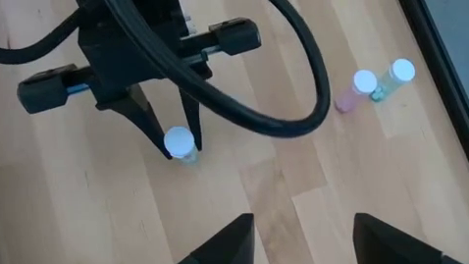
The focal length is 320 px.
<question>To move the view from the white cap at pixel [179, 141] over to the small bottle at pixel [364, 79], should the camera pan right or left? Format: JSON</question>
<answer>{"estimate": "right"}</answer>
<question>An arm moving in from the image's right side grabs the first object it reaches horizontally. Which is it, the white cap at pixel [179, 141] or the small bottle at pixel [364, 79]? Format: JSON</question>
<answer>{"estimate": "the small bottle"}</answer>
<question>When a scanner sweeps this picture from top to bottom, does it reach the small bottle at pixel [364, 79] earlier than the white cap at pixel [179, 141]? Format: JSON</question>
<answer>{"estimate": "yes"}</answer>
